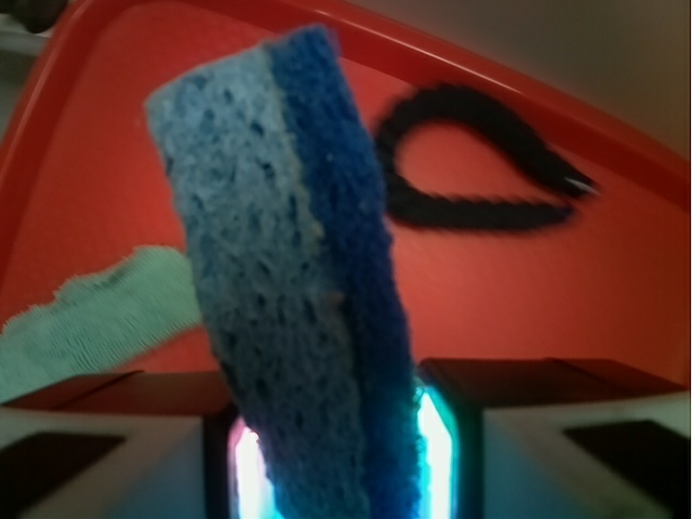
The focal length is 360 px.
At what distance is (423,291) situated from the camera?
0.610 feet

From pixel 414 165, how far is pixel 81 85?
0.186 meters

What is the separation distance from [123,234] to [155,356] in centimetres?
6.6

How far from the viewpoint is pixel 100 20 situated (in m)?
0.180

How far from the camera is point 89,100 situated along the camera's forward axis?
0.183 meters

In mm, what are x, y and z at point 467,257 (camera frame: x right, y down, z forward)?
(73, -4, 186)

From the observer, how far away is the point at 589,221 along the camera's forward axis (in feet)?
0.617

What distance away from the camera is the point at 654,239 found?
0.620ft

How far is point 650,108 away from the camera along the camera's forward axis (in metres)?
0.189

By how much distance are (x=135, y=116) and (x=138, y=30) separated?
0.049 meters

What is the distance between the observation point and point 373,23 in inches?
6.95

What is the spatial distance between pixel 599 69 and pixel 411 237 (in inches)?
5.92

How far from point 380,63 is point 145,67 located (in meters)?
0.125

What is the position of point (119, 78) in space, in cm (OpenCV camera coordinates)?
(-11.3, -10.1, 18.3)

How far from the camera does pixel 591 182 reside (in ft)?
0.617

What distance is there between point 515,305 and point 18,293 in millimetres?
269

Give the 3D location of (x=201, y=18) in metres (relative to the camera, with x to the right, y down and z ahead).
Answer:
(-0.069, -0.133, 0.184)

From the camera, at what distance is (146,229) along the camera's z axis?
0.602 ft
